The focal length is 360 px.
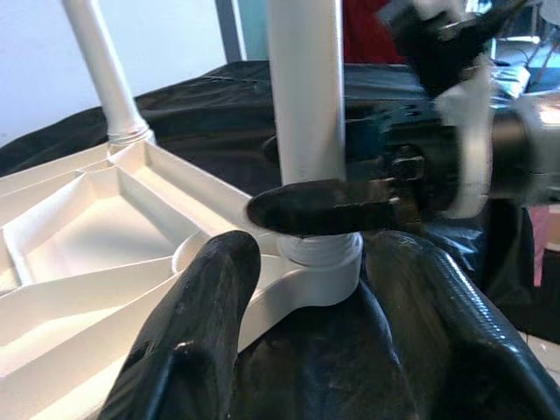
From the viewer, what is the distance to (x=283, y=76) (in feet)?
0.573

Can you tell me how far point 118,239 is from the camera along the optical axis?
0.298 metres

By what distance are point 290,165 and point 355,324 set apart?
3.94 inches

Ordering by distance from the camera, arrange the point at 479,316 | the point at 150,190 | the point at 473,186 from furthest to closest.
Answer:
the point at 150,190 > the point at 473,186 > the point at 479,316

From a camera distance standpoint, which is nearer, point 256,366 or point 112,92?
point 256,366

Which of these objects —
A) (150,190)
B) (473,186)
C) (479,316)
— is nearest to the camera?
(479,316)

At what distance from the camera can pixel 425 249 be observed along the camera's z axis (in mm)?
77

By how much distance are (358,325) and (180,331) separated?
0.167m

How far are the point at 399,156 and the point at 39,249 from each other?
11.71 inches

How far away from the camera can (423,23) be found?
0.542 feet

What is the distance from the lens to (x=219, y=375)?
65 mm

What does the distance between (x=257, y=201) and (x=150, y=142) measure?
11.85 inches

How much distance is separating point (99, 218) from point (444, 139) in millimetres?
301

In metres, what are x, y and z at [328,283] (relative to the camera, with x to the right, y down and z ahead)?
(0.028, 0.046, 0.220)

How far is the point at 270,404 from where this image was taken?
0.179 meters

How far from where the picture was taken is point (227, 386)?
0.072 metres

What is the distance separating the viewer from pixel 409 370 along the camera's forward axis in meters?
0.075

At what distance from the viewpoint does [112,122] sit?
43.3cm

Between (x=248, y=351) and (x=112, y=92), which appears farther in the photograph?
(x=112, y=92)

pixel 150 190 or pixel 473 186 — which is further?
pixel 150 190

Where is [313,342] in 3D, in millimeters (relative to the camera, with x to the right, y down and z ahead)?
(17, 76, 205)

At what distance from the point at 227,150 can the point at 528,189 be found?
0.355 m

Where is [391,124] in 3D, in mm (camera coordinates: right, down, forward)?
(55, -43, 182)
